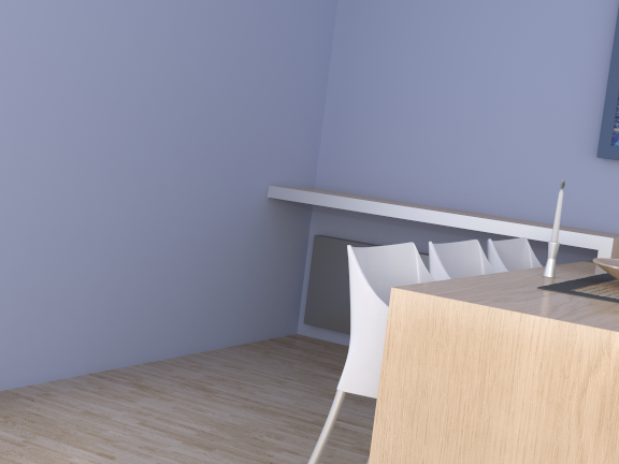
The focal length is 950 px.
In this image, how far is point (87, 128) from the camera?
3880mm

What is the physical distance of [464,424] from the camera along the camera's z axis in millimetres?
2432

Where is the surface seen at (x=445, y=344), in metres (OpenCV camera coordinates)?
(0.35, 0.29, 2.46)

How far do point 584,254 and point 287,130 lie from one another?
5.49ft

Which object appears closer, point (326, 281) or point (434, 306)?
point (434, 306)

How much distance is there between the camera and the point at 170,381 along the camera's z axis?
4.11 m

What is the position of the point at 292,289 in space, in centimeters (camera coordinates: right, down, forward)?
(-9, 32, 536)

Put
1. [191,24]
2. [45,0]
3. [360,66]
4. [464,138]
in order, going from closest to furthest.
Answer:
[45,0] < [191,24] < [464,138] < [360,66]

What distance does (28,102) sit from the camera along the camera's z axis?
362cm

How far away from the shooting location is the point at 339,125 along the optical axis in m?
5.32

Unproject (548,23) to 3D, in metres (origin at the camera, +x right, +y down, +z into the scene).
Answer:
(1.19, -1.04, 4.68)

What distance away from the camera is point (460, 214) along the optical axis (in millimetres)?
4497

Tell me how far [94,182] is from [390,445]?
6.37ft

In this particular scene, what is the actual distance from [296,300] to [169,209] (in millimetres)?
1273

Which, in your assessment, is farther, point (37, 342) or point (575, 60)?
point (575, 60)

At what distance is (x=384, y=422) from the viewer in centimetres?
255

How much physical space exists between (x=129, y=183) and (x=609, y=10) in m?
2.41

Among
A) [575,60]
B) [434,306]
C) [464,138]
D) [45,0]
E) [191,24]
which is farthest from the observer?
[464,138]

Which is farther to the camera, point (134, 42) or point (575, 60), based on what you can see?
point (575, 60)

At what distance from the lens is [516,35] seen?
188 inches

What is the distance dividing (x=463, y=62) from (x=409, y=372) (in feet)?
9.07

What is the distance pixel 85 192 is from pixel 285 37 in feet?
5.03

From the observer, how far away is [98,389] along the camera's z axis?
12.7 ft
